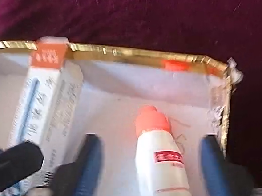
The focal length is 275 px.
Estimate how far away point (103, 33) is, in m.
0.245
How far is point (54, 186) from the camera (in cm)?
8.4
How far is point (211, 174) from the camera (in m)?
0.097
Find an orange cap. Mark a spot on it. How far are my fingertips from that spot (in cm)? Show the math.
Where the fingertips would meet: pixel (151, 149), depth ≈ 12.9 cm
Orange cap: pixel (153, 121), depth ≈ 16.4 cm
Forward = object depth - fingertip depth = 16.4 - 12.9 = 3.5 cm
Right of the fingertips ≈ 0.1 cm
Down from the fingertips ≈ -0.8 cm
Distance = √(forward² + right² + down²) = √(3.5² + 0.1² + (-0.8)²) = 3.6 cm
